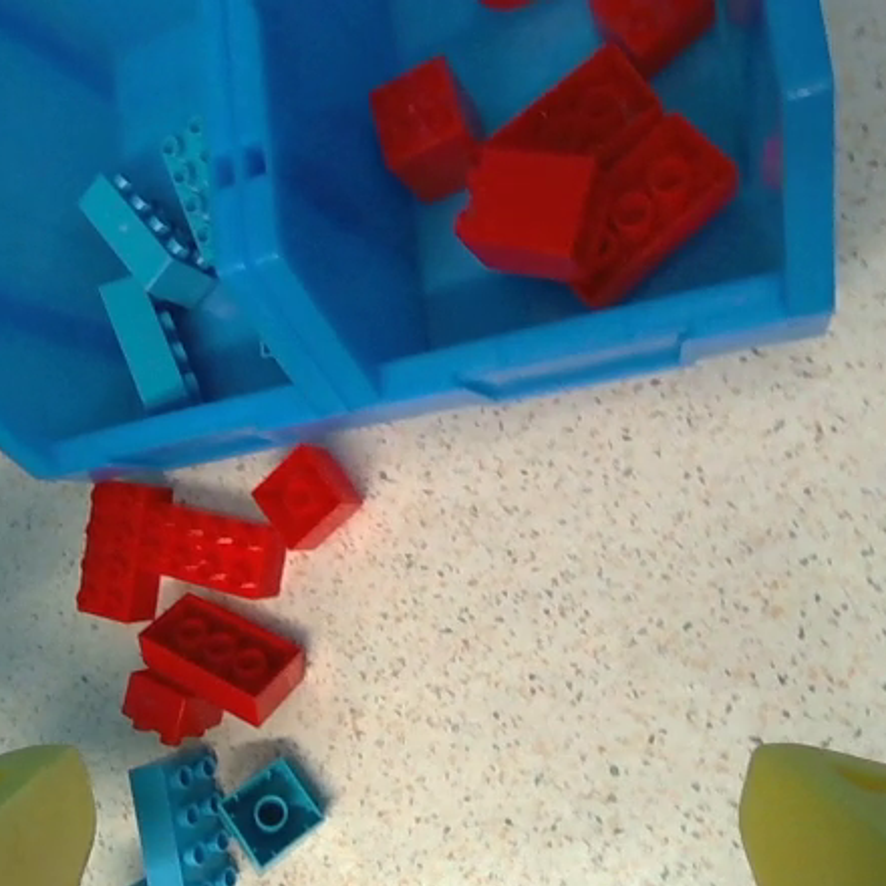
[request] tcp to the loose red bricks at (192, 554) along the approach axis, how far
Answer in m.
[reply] I'd say 0.226 m.
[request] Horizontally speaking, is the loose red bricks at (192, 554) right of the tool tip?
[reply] nope
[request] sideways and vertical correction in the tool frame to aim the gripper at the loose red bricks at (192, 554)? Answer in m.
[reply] Move 0.094 m to the left and 0.104 m down.
